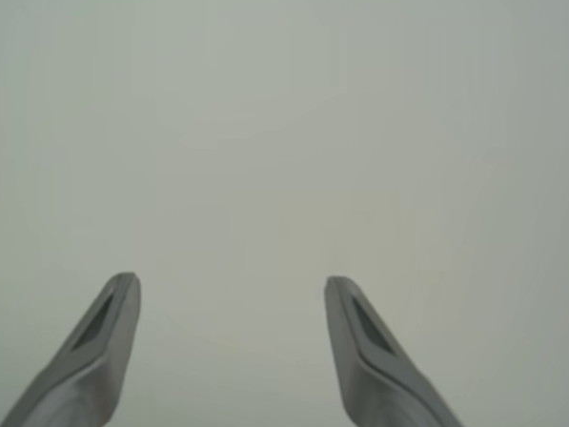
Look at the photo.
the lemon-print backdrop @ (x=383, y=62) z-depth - can't see any lemon-print backdrop
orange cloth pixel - no orange cloth in view
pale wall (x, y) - (x=218, y=93)
